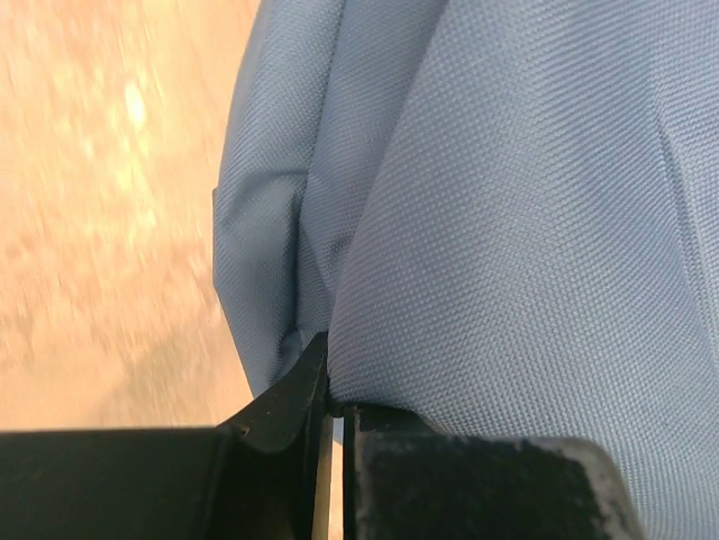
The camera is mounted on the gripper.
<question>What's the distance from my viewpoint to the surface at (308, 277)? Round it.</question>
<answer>14 cm</answer>
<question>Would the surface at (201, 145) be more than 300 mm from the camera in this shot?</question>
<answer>no</answer>
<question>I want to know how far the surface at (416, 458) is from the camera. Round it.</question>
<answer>3 cm</answer>
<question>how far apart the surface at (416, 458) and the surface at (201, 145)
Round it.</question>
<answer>20 cm</answer>
